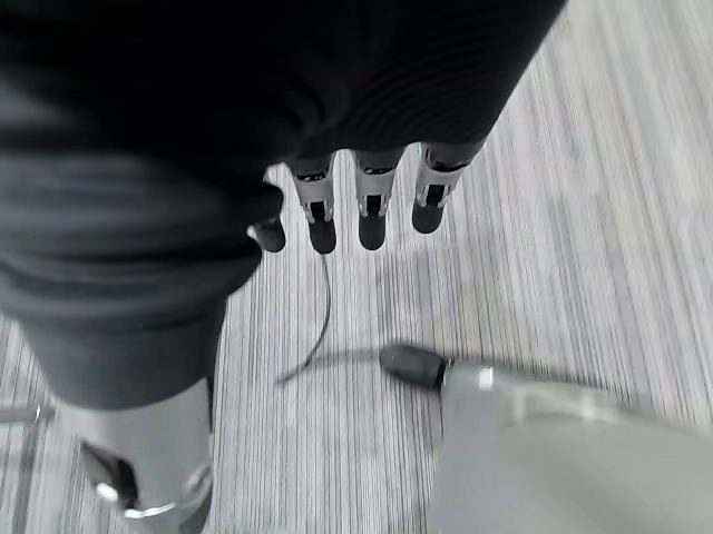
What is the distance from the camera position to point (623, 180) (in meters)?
0.62

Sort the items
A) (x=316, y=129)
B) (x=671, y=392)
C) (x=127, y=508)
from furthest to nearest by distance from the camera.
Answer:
1. (x=671, y=392)
2. (x=127, y=508)
3. (x=316, y=129)

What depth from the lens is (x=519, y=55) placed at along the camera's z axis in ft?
0.19

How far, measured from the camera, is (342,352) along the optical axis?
0.62 metres

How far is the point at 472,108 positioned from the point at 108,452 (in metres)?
0.10

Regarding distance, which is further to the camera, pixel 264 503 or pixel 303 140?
pixel 264 503

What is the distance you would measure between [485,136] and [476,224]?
606 mm

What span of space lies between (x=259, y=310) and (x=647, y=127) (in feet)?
2.62

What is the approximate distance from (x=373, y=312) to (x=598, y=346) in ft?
1.19

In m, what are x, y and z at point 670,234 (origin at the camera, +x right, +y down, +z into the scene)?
(0.559, -0.084, 0.591)

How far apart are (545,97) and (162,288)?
2.781ft

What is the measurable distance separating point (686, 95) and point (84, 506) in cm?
135.9

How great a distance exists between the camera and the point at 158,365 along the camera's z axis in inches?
2.60

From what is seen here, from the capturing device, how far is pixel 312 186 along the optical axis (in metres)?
0.12

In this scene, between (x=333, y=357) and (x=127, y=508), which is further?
(x=333, y=357)

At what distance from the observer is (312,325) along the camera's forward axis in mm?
645

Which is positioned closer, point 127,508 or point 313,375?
point 127,508

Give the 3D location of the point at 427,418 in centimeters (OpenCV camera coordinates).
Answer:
(14.2, 22.0, 57.1)

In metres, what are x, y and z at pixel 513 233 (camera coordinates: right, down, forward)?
(0.308, -0.091, 0.626)

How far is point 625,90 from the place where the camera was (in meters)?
0.67

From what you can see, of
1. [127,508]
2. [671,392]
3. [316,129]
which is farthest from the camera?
[671,392]

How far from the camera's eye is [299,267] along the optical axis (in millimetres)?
678

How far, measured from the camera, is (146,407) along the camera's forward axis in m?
0.07
